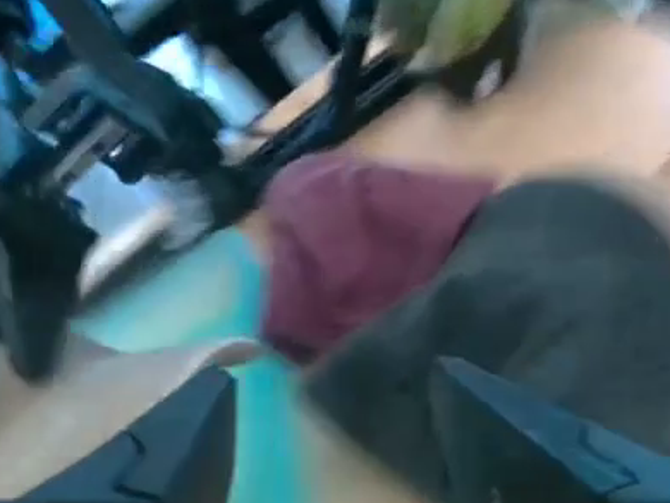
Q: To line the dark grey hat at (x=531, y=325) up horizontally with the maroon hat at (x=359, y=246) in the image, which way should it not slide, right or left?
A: right
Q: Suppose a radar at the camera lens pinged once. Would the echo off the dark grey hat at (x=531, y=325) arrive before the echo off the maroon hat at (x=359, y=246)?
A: yes
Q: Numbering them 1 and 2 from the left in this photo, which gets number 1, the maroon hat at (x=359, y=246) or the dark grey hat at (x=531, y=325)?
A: the maroon hat
